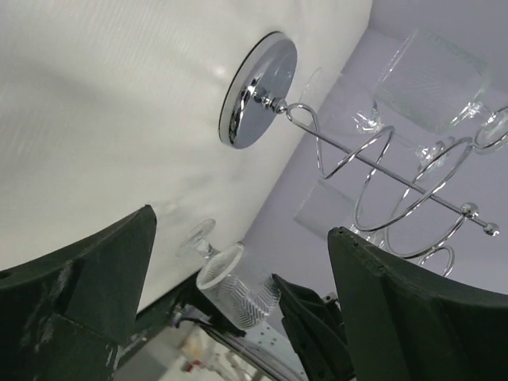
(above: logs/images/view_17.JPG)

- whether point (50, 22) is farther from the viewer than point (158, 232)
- no
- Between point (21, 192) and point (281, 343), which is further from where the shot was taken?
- point (281, 343)
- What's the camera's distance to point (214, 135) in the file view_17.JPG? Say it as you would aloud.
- thirty-six centimetres
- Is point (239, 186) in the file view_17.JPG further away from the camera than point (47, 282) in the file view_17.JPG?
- yes
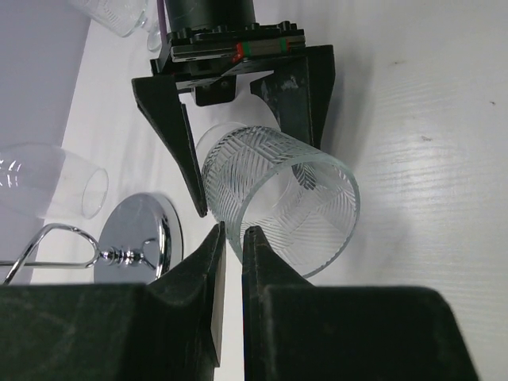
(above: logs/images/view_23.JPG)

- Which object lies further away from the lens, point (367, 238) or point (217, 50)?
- point (367, 238)
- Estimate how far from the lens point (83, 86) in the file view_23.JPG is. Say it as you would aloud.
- sixty-one centimetres
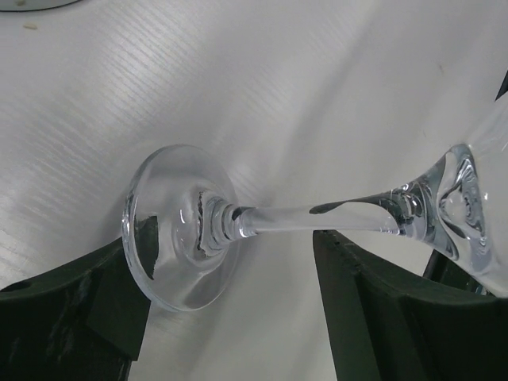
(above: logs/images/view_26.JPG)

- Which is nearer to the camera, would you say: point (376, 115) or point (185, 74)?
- point (185, 74)
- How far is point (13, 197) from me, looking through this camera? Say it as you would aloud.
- thirteen centimetres
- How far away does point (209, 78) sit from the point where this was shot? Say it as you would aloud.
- seventeen centimetres
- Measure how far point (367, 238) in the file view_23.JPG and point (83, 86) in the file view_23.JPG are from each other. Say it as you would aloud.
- sixty-three centimetres
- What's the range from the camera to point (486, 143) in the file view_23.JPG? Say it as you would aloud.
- seventeen centimetres
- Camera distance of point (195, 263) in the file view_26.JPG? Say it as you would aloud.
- fifteen centimetres
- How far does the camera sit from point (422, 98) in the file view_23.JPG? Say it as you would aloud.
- twenty centimetres
